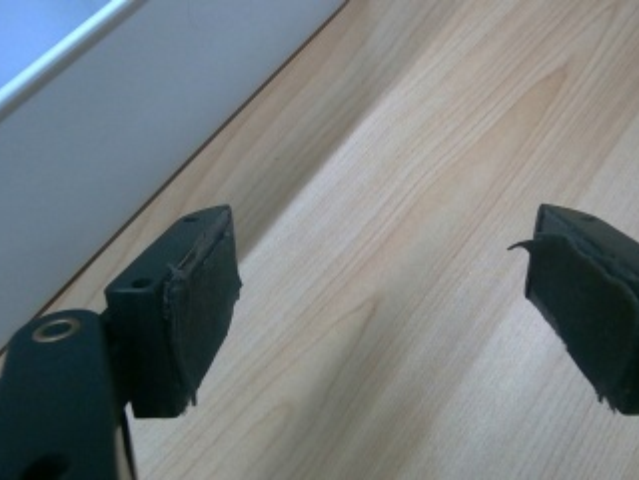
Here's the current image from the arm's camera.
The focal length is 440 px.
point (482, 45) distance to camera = 0.202 meters
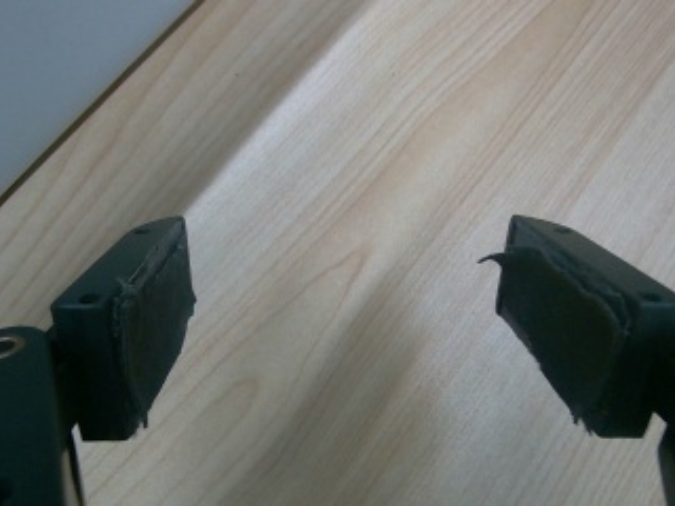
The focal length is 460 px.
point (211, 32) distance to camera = 0.152 meters
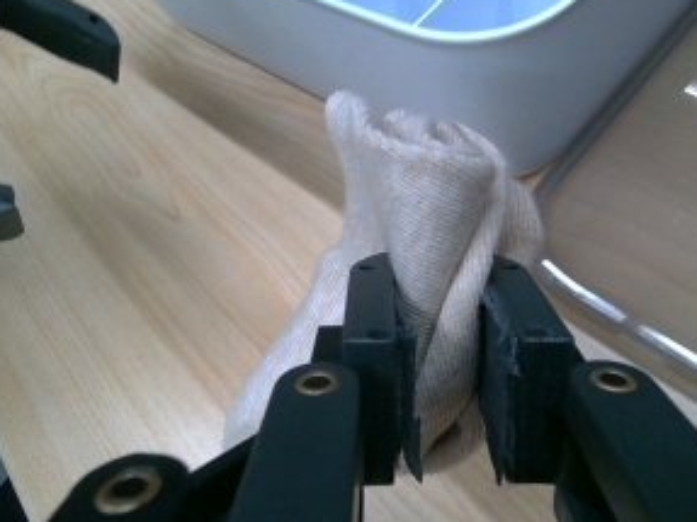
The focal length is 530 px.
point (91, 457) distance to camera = 0.224 meters
